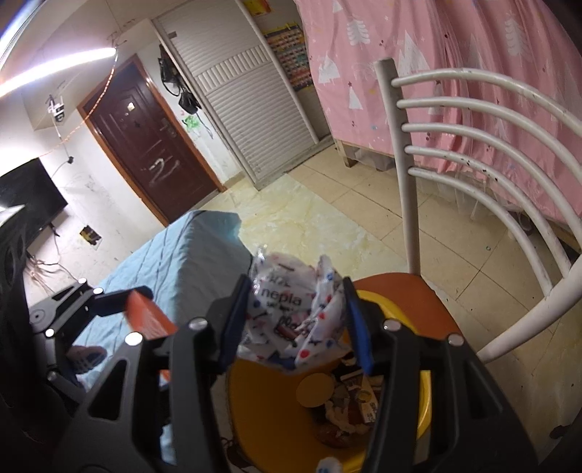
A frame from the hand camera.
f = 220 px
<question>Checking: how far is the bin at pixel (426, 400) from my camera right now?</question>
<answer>The estimated depth of the bin at pixel (426, 400) from the camera is 12.9 cm.</answer>
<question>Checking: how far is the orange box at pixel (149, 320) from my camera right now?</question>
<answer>The estimated depth of the orange box at pixel (149, 320) from the camera is 12.0 cm.</answer>
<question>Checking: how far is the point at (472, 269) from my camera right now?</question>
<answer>The estimated depth of the point at (472, 269) from the camera is 72.6 cm.</answer>
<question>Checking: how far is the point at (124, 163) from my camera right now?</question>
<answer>The estimated depth of the point at (124, 163) from the camera is 193.4 cm.</answer>
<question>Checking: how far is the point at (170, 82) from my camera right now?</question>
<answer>The estimated depth of the point at (170, 82) from the camera is 136.0 cm.</answer>
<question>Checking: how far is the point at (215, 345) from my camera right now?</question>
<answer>The estimated depth of the point at (215, 345) from the camera is 7.1 cm.</answer>
